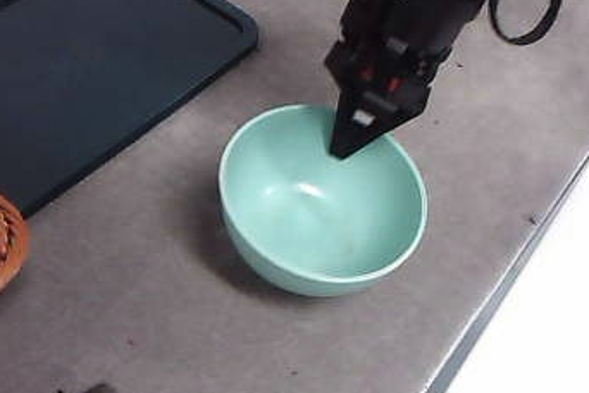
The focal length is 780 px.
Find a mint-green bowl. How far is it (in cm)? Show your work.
Position in the image: (317, 221)
Opposite edges: (220, 159), (414, 248)
Size in the image = sqrt((414 - 220)**2 + (248 - 159)**2) = 213 px
Physical size ~ 12.6 cm
Distance from the camera = focal length * physical size / size in the image = 780 * 12.6 / 213 = 46.1 cm
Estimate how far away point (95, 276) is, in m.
0.456
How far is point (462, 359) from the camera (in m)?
0.480
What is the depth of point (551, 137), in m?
0.612
